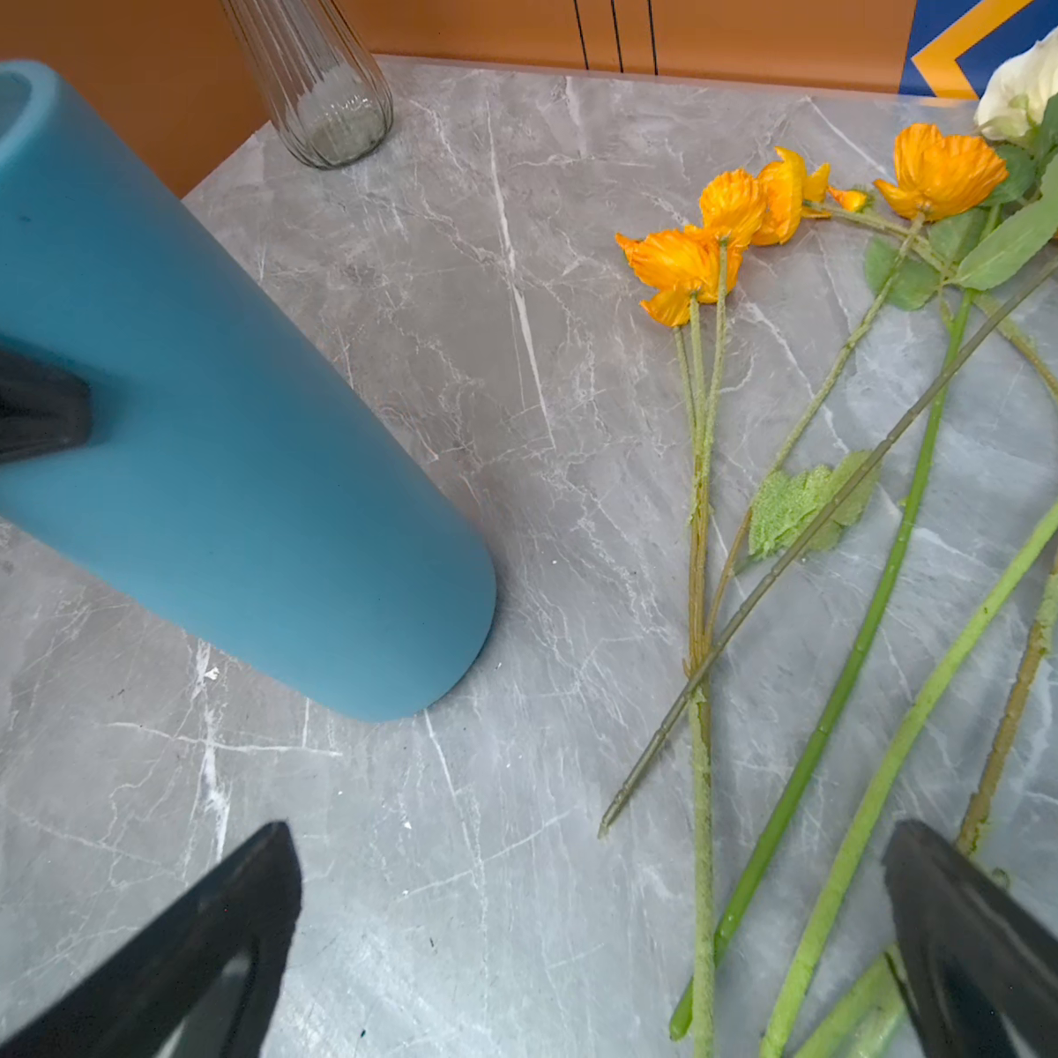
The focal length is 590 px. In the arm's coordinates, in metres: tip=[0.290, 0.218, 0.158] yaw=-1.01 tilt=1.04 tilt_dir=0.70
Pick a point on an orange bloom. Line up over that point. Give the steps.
Orange bloom: pixel (949, 170)
Where the gripper would land: (675, 880)
Gap right in the image ≈ 0.166 m
Gap up in the image ≈ 0.284 m
Image right, in the arm's axes = (cos(yaw), sin(yaw)) = (cos(-1.01), sin(-1.01)) = (0.532, -0.847)
Image up, in the arm's axes = (-sin(yaw), cos(yaw)) = (0.847, 0.532)
Move = gap right × image right + gap up × image up = 0.166 × (0.532, -0.847) + 0.284 × (0.847, 0.532) = (0.329, 0.010) m
Target = tip + move = (0.290, 0.218) + (0.329, 0.010) = (0.619, 0.228) m
Length of the move = √(0.329² + 0.010²) = 0.329 m
Lined up to begin with (within 0.02 m)? 0.329 ≥ 0.02, so no
